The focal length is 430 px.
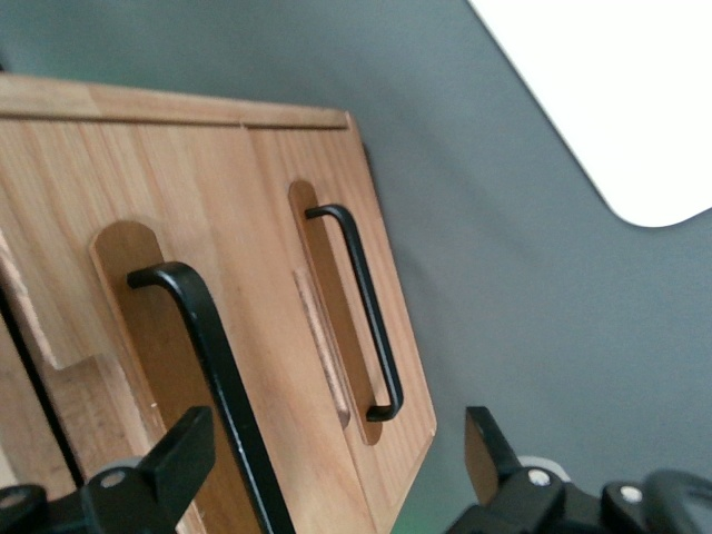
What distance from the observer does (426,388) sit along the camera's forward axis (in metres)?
0.459

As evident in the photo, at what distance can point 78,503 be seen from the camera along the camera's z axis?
98 millimetres

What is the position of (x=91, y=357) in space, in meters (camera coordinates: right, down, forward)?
(-0.099, 0.033, 0.156)

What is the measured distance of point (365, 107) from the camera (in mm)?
404

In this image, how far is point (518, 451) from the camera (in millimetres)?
434

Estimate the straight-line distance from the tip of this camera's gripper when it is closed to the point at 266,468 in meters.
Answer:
0.044

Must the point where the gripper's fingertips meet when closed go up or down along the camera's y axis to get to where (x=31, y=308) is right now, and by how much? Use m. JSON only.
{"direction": "up", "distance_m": 0.040}

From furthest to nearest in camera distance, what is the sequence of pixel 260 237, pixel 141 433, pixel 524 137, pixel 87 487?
pixel 524 137 → pixel 260 237 → pixel 141 433 → pixel 87 487

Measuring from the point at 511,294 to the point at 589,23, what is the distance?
222mm

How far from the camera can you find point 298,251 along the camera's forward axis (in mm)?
285

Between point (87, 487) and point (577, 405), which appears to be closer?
point (87, 487)

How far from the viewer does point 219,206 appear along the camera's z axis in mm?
227

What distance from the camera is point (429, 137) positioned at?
0.386m

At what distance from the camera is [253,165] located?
25.8cm

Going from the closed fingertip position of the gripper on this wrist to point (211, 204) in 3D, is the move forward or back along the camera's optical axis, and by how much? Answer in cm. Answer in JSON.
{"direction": "forward", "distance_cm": 6.7}

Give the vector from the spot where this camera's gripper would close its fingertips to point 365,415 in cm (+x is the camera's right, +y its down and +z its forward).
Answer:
(1.3, 5.9, 17.0)

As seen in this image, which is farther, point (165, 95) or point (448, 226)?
point (448, 226)

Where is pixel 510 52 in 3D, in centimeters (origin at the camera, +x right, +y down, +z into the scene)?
(11.8, -17.1, 33.8)

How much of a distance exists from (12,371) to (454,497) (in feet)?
1.547

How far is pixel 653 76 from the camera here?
0.997 feet

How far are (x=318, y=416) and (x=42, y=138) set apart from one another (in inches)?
8.05

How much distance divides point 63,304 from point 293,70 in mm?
348

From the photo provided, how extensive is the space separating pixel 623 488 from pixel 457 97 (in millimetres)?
338

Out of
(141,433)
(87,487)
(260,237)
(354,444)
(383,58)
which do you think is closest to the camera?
(87,487)

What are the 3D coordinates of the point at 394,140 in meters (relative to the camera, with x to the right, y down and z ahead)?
(0.031, -0.119, 0.401)

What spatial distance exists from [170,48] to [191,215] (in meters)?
0.379

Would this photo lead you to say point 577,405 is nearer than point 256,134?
No
